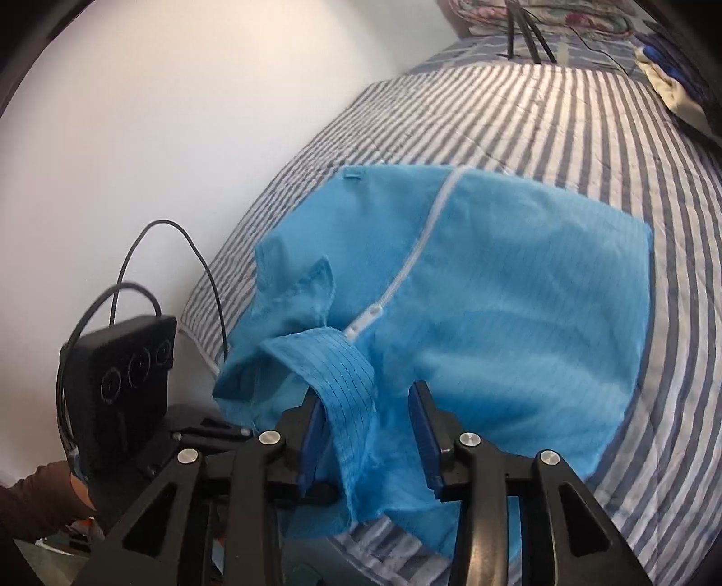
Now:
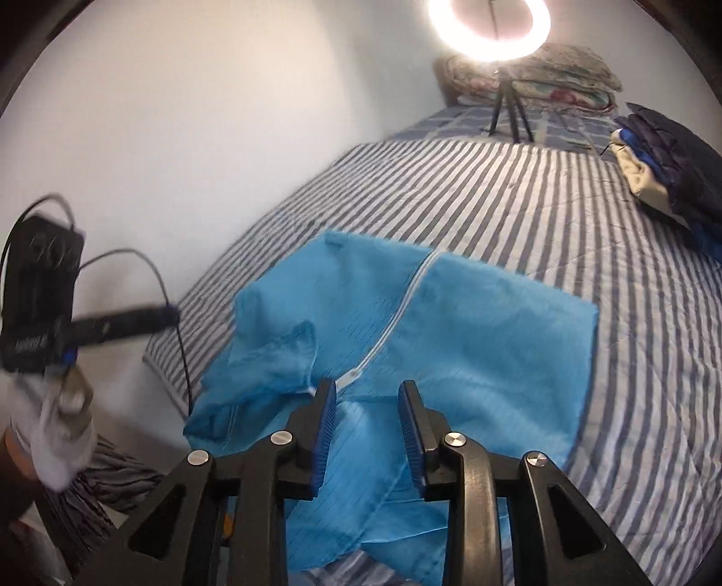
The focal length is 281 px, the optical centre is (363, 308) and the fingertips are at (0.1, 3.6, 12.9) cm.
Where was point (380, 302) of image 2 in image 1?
[402, 228]
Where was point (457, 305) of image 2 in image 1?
[489, 223]
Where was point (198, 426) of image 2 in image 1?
[226, 387]
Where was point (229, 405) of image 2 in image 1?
[252, 362]
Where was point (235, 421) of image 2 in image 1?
[259, 379]
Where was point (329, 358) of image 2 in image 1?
[349, 295]
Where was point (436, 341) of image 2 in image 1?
[468, 266]
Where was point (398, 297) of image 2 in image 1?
[421, 220]
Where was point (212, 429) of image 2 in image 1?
[239, 388]
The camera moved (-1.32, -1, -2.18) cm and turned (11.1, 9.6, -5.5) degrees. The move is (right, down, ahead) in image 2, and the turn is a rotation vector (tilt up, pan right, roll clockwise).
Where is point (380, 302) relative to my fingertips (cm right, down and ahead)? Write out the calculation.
Match in image 1: (402, 228)
Lens distortion: too large to triangulate
Depth ≈ 21.3 cm
Right of the camera = (x − centre x) × depth / focal length = (380 − 363) × 21.3 / 281 = 1.3 cm
Down from the camera = (y − centre y) × depth / focal length = (302 − 308) × 21.3 / 281 = -0.5 cm
Offset = (right, down, depth) − fingertips = (1.3, -0.5, 21.3) − (0.1, 3.6, 12.9) = (1.2, -4.1, 8.4) cm
Would the fingertips close on that exact spot? no
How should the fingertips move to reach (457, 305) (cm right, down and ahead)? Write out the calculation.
Match in image 1: (489, 223)
Lens distortion: too large to triangulate
Depth ≈ 18.7 cm
Right of the camera ≈ 6.5 cm
Down from the camera ≈ -0.2 cm
Offset = (right, down, depth) − fingertips = (6.5, -0.2, 18.7) − (0.1, 3.6, 12.9) = (6.4, -3.8, 5.8) cm
Would the fingertips close on that exact spot? no
